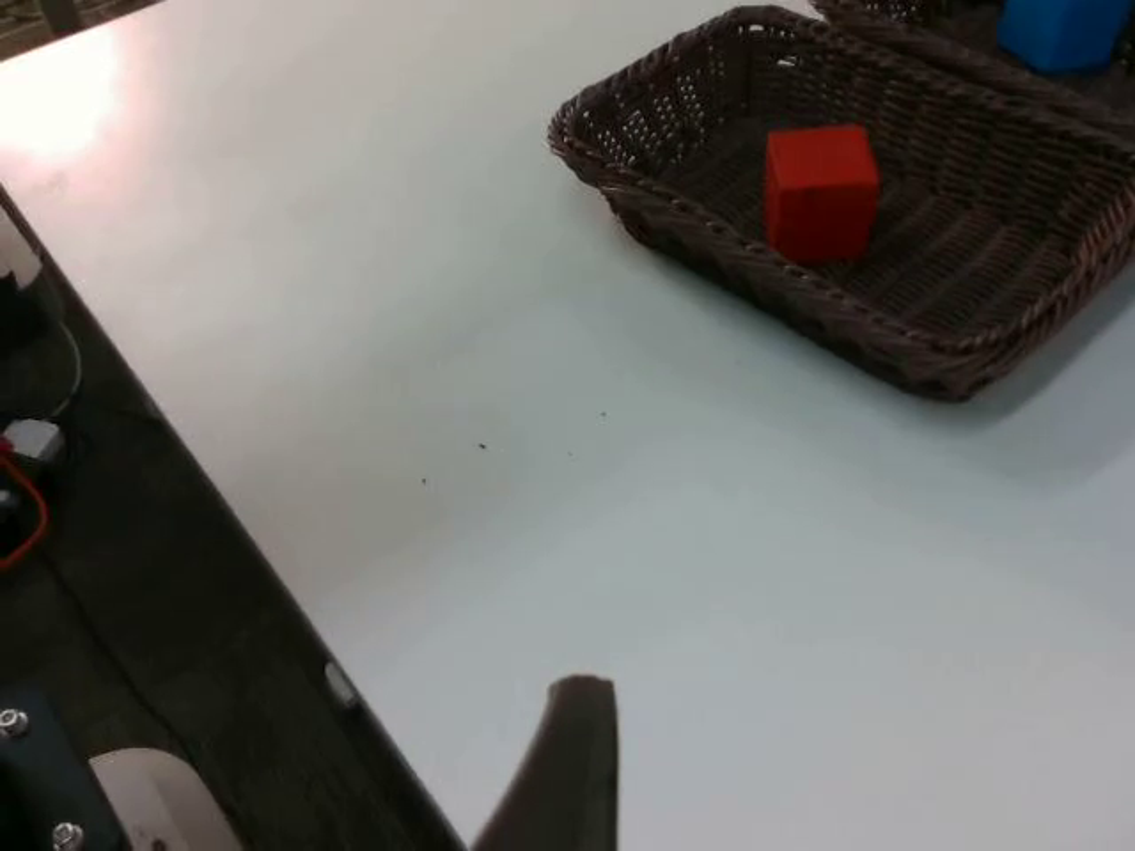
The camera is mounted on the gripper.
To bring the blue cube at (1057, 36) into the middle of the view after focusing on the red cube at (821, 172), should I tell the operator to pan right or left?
right
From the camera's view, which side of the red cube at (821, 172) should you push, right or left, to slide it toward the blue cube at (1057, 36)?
left
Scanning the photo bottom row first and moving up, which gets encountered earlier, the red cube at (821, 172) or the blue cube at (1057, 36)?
the red cube
